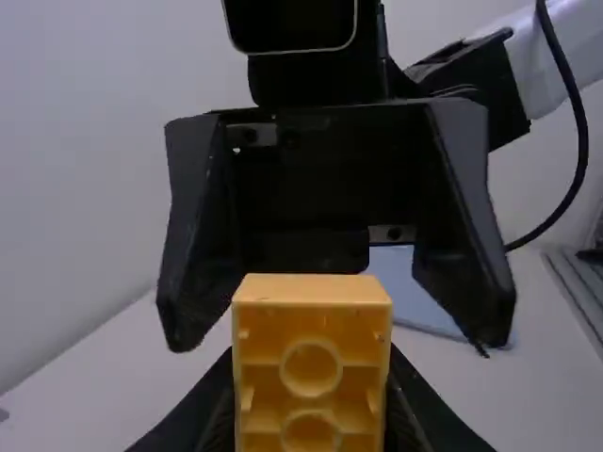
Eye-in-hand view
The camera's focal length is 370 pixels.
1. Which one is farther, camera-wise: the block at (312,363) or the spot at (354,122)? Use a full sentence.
Out of the block at (312,363) and the spot at (354,122), the one further from the camera is the spot at (354,122).
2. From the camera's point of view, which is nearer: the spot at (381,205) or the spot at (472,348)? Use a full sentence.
Measured from the camera, the closer of the spot at (381,205) and the spot at (472,348) is the spot at (381,205).
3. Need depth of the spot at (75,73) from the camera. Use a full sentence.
The photo places the spot at (75,73) at a depth of 17.3 inches.
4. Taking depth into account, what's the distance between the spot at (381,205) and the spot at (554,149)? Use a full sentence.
As the crow flies, the spot at (381,205) to the spot at (554,149) is 34.1 inches.
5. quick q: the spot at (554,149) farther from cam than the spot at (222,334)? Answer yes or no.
yes
